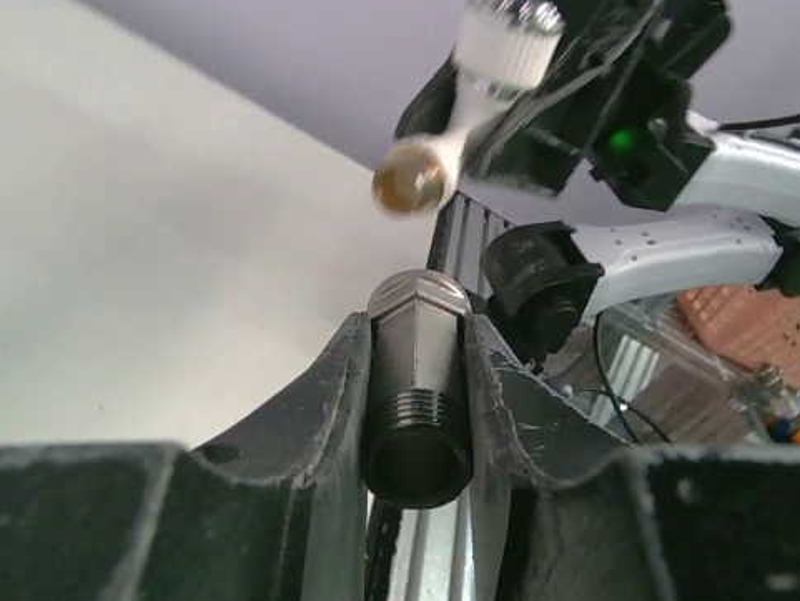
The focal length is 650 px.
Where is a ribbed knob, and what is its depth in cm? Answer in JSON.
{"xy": [511, 29], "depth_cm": 23.4}
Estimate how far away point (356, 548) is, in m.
0.106
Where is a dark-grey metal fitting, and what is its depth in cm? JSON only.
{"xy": [418, 433], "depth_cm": 11.0}
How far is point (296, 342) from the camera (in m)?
0.499
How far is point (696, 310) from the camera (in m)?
0.906
